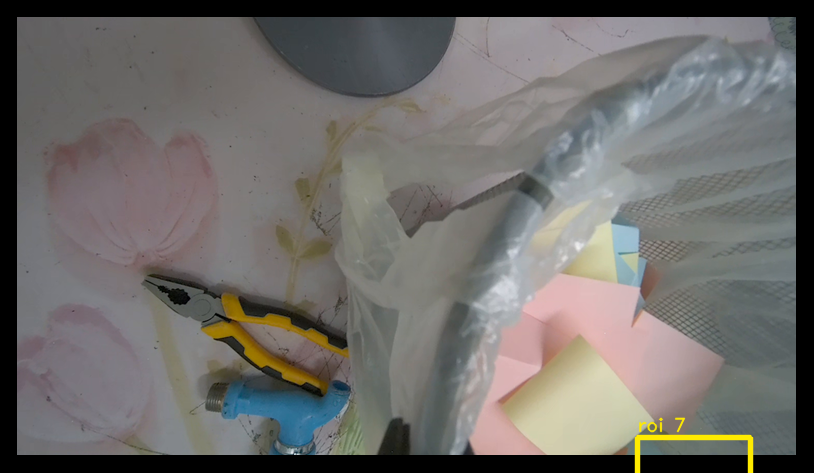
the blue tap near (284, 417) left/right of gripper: left
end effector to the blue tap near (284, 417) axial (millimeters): 131
